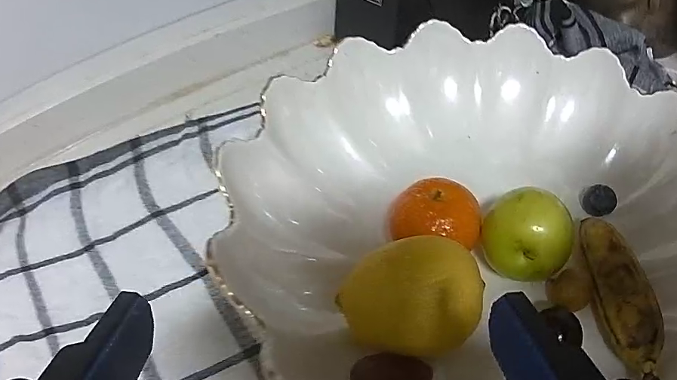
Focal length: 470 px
Q1. With x set to the green apple's center column, would img[:, :x] contain the yellow fruit @ (411, 299)'s center?
A1. Yes.

Q2. If I add a logo on one half, which half makes it overlap the green apple, right or left?
A2. Right.

Q3. Suppose the planner flips the frame vertically. Which side, right or left, holds the white scalloped bowl @ (496, 116)?
A3. Right.

Q4. If the image is read out row by row starting from the top, is the yellow fruit @ (411, 299) reached before the green apple?
A4. No.

Q5. Would the green apple have a bigger row number than the yellow fruit @ (411, 299) in an image array where row 0 is the top?
A5. No.

